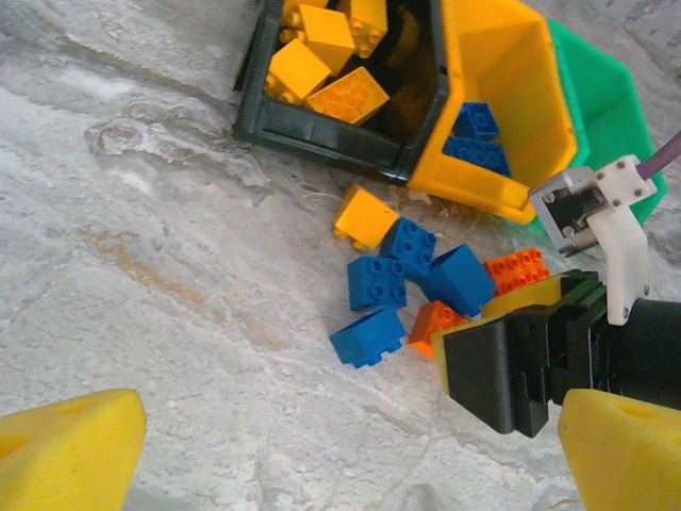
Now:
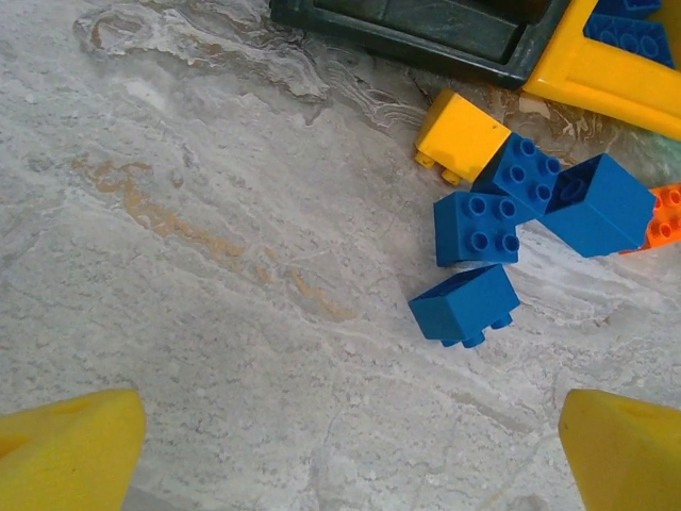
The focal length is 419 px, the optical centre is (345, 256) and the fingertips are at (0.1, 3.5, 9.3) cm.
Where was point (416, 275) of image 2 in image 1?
[334, 317]
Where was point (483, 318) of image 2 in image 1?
[381, 345]
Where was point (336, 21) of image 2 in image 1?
[278, 140]
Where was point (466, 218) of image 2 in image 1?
[369, 274]
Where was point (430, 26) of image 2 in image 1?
[341, 144]
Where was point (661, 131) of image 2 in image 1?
[504, 215]
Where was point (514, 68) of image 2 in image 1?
[399, 172]
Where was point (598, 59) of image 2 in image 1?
[454, 168]
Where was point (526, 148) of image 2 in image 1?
[411, 227]
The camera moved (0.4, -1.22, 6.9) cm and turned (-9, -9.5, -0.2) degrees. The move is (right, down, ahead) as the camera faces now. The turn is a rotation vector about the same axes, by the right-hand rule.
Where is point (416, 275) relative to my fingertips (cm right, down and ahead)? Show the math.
Same point in image 1: (334, 317)
Lens distortion: small
With the camera's turn undone = (334, 317) rotated by (9, 9.5, 0.2) degrees = (404, 251)
Shift in y = 251 - 275 = -24 px
Pixels from centre = 251 - 256 = -5 px
Depth = (focal length · move down - pixels from centre · move ahead) / shift = (419 · (-1.22) - (-5) · 6.9) / (-24) = (-511.18 - (-34.5)) / (-24) = -476.68 / (-24) = 19.9 cm
Right of the camera = (x - centre x) · depth / focal length = (416 - 345) · 19.9 / 419 = 3.4 cm
Down from the camera = (y - centre y) · depth / focal length = (275 - 256) · 19.9 / 419 = 0.9 cm
From the fingertips = (right, down, depth) - fingertips = (3.4, 0.9, 19.9) - (0.1, 3.5, 9.3) = (3.3, -2.6, 10.6) cm
Would the fingertips close on that exact spot? no
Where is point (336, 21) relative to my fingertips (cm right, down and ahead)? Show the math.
Same point in image 1: (278, 140)
Lens distortion: small
With the camera's turn undone = (278, 140) rotated by (9, 9.5, 0.2) degrees = (347, 67)
Shift in y = 67 - 21 = 46 px
Pixels from centre = 67 - 256 = -189 px
Depth = (focal length · move down - pixels from centre · move ahead) / shift = (419 · (-1.22) - (-189) · 6.9) / 46 = (-511.18 - (-1304.1)) / 46 = 792.92 / 46 = 17.2 cm
Right of the camera = (x - centre x) · depth / focal length = (336 - 345) · 17.2 / 419 = -0.4 cm
Down from the camera = (y - centre y) · depth / focal length = (21 - 256) · 17.2 / 419 = -9.6 cm
From the fingertips = (right, down, depth) - fingertips = (-0.4, -9.6, 17.2) - (0.1, 3.5, 9.3) = (-0.5, -13.1, 7.9) cm
Would the fingertips close on that exact spot? no
